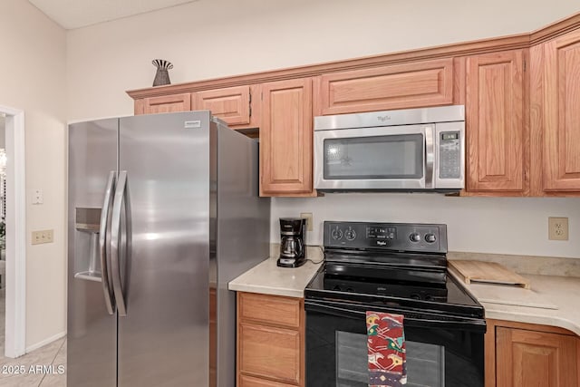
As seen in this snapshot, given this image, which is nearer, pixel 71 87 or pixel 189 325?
pixel 189 325

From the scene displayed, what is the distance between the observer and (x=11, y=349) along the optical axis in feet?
7.92

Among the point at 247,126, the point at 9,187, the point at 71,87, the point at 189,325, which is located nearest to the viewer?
the point at 189,325

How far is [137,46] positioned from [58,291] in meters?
2.39

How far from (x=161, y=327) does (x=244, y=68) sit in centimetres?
191

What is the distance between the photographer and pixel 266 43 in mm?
2268

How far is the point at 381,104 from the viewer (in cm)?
165

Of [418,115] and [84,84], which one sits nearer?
[418,115]

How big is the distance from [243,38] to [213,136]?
1.32 meters

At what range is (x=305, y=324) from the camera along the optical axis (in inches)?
55.9

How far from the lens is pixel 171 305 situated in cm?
146

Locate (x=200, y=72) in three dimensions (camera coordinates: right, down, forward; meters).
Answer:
(-0.75, -1.01, 2.46)

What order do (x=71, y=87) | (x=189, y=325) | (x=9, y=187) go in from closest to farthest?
(x=189, y=325) < (x=9, y=187) < (x=71, y=87)

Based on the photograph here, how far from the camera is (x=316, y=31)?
2143 millimetres

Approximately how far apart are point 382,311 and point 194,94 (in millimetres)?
1777

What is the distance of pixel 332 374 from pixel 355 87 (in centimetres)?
151

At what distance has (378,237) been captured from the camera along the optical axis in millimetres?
1869

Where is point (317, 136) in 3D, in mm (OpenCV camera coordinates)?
(163, -337, 1728)

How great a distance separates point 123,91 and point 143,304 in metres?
2.13

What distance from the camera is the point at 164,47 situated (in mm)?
2580

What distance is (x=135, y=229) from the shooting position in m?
1.49

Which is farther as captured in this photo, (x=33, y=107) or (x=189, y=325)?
(x=33, y=107)

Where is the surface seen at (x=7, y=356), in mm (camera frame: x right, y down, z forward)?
(-2340, 1352, 2424)
